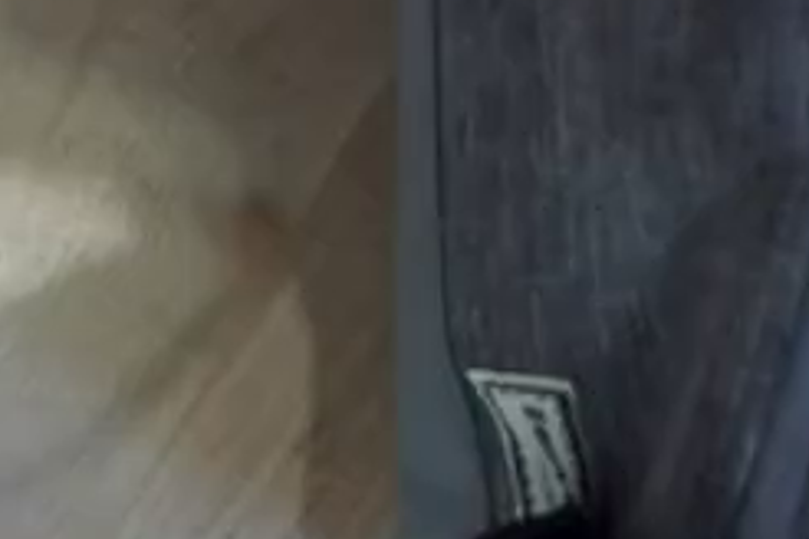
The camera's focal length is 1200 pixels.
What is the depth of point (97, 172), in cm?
21.7
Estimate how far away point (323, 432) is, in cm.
23.6
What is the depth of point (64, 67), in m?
0.212
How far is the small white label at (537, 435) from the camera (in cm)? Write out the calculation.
True size ≈ 2.2 cm
Opposite edges: (517, 375), (562, 509)
Size in the image = sqrt((562 - 517)^2 + (509 - 375)^2) = 141 px
Depth = focal length * true size / size in the image = 1200 * 2.2 / 141 = 18.7 cm
